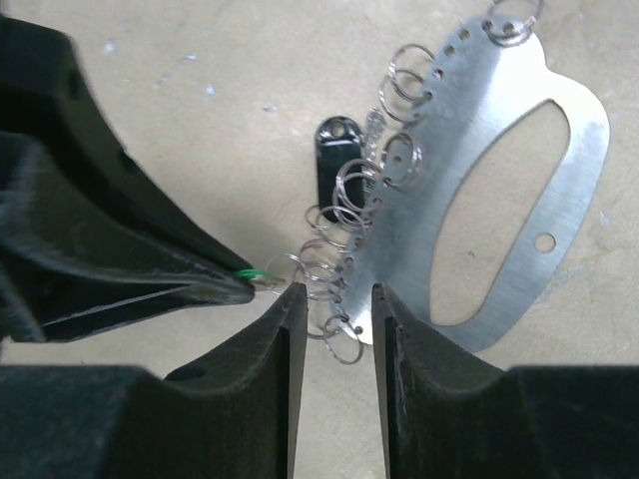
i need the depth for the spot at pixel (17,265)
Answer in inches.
4 in.
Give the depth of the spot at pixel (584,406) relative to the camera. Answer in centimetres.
The spot at pixel (584,406) sits about 3 cm away.
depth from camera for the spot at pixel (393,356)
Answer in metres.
The camera is 0.08 m from the spot at pixel (393,356).
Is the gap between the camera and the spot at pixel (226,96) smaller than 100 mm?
no
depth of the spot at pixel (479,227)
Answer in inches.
The depth is 7 in.
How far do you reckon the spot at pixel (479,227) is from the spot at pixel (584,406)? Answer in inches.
Just about 6 in.
